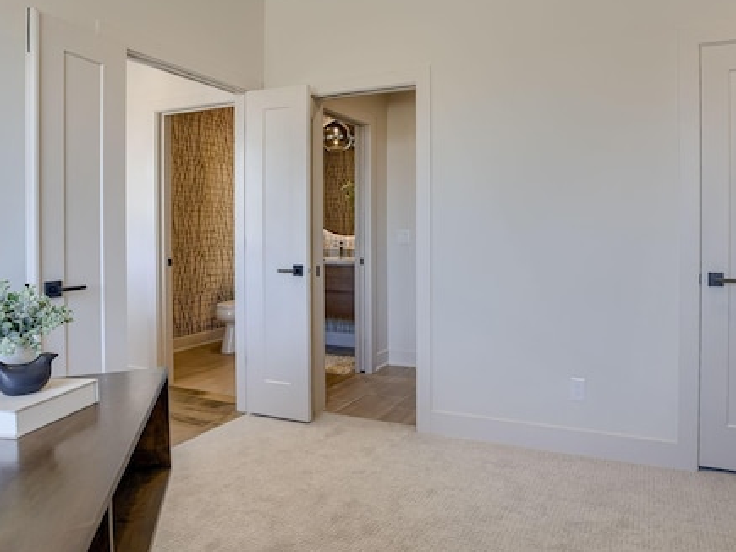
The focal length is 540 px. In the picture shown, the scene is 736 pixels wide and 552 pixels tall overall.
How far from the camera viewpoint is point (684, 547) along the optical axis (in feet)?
6.18

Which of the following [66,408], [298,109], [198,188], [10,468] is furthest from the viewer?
[198,188]

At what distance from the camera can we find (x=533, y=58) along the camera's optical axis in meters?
2.76

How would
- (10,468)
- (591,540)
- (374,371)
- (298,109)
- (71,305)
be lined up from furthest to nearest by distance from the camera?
(374,371) → (298,109) → (71,305) → (591,540) → (10,468)

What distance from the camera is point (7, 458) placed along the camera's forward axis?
1.04 m

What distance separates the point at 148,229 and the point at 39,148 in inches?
78.7

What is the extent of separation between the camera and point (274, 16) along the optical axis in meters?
3.56

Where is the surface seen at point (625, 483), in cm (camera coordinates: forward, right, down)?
(242, 119, 96)

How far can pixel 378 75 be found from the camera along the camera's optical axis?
10.4 feet

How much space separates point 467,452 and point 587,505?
0.73 metres

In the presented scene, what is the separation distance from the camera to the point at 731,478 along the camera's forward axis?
2.41 meters

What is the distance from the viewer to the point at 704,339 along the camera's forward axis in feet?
8.11

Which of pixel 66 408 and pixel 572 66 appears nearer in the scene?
pixel 66 408

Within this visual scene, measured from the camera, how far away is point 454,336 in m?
3.08

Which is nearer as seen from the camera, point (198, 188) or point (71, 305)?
point (71, 305)

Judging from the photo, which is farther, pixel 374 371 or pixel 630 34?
pixel 374 371

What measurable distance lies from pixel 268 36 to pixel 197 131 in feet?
7.31

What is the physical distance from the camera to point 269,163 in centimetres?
346

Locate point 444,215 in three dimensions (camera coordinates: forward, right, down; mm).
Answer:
(3057, 445, -348)

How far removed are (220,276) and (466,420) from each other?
3.80 meters

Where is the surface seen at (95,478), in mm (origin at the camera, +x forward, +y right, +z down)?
(962, -452, 338)

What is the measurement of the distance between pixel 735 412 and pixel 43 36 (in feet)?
11.5

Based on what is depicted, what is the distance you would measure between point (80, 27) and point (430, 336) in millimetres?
2286
